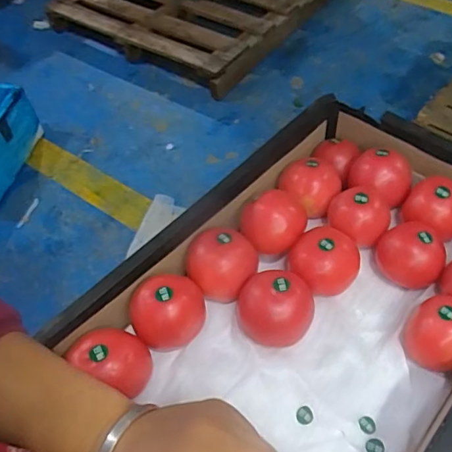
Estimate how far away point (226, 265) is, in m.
0.48
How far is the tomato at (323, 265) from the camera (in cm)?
51.3
